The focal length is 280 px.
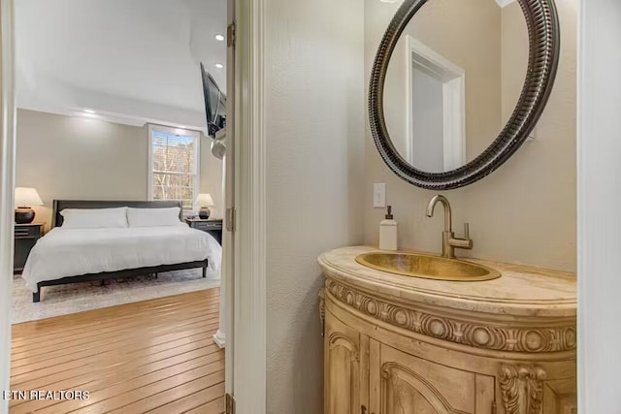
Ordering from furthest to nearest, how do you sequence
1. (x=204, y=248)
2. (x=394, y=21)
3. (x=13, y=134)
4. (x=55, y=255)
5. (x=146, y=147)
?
1. (x=146, y=147)
2. (x=204, y=248)
3. (x=55, y=255)
4. (x=394, y=21)
5. (x=13, y=134)

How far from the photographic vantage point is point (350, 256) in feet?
3.84

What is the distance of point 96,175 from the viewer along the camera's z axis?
5133 millimetres

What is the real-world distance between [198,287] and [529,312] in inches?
149

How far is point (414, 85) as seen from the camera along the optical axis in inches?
52.3

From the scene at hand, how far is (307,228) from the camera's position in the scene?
130cm

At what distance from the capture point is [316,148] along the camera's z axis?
53.1 inches

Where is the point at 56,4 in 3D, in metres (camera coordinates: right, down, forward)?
(-2.24, -1.79, 2.48)

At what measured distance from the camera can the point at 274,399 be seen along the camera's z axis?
1165 mm

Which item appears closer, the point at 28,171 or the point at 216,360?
the point at 216,360

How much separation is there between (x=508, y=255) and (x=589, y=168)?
0.71 metres

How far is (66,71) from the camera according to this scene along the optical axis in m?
3.85

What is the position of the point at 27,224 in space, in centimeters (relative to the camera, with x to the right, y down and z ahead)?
(-431, 27, 427)

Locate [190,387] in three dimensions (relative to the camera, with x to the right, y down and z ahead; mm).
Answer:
(-750, 1129, 1756)

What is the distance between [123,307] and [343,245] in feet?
9.24

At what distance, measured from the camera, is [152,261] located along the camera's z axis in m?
3.75

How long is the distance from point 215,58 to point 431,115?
2.97 m

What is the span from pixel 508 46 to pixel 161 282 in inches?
171

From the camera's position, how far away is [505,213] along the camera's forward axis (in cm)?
105

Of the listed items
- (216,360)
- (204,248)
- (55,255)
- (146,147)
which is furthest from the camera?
(146,147)

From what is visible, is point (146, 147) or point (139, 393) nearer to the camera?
point (139, 393)

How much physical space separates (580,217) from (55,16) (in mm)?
4031

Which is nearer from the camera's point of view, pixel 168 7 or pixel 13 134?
pixel 13 134
